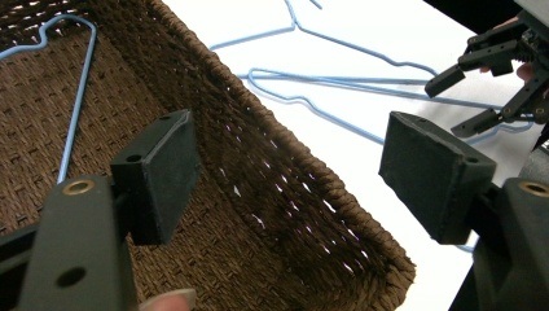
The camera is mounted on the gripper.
From the camera's point of view, which is nearer: the spot at (157, 262) or the spot at (500, 88)?
spot at (157, 262)
